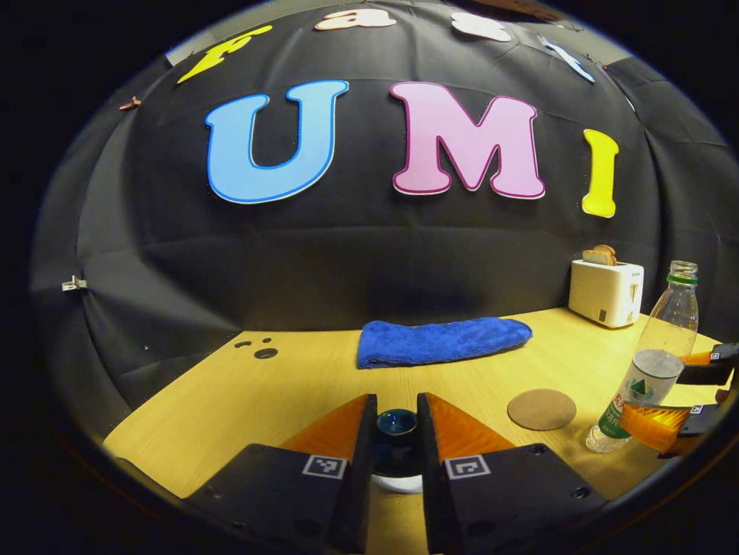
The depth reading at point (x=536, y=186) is 425 mm.
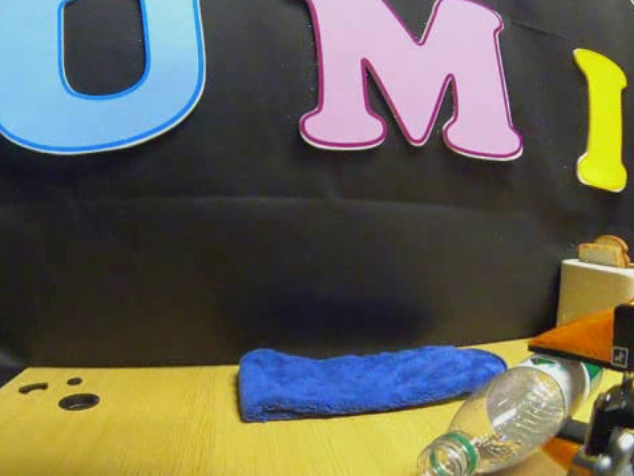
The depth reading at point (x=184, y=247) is 518 mm.
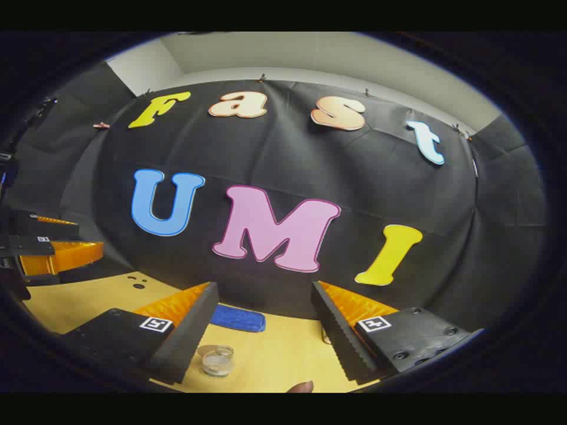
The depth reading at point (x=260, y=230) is 562 mm.
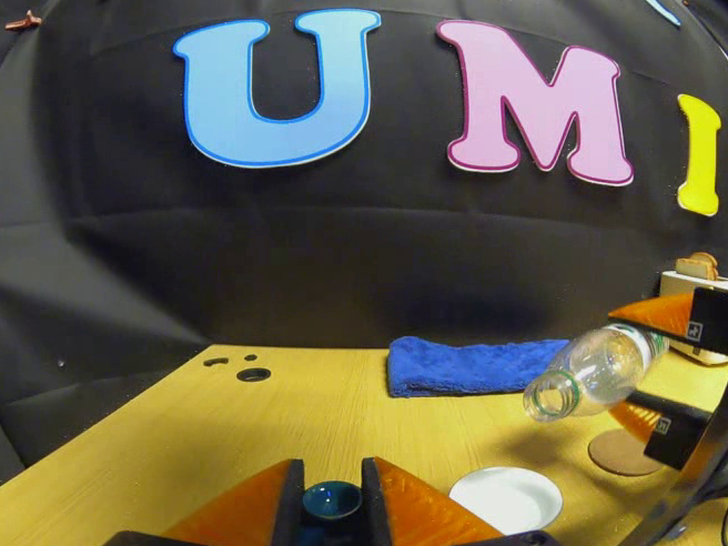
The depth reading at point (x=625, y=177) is 474 mm.
